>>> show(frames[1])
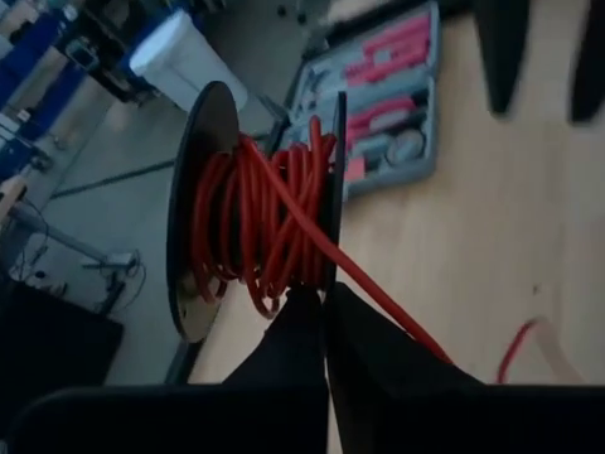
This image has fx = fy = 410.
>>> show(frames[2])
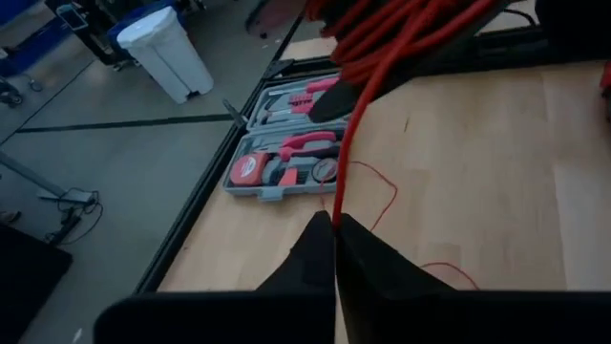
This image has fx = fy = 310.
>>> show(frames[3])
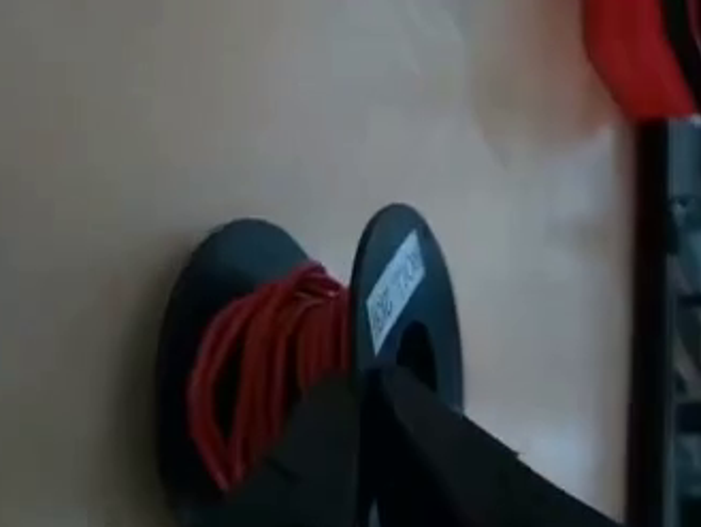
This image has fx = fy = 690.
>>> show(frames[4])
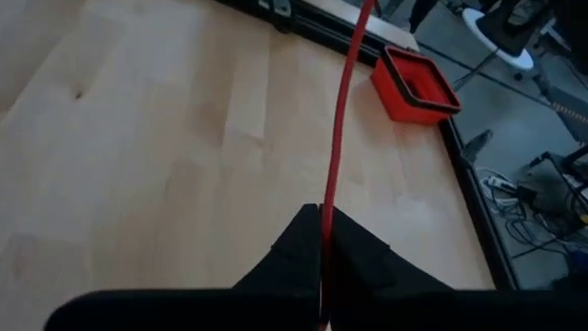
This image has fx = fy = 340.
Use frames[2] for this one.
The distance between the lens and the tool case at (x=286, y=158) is 48.9 cm.
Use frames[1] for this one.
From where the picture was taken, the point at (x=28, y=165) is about 497.2 cm away.
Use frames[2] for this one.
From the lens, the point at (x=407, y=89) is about 51.2 cm away.
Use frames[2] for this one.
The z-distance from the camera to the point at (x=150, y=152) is 235.3 cm.
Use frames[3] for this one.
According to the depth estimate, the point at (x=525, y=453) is 24.9 cm from the camera.
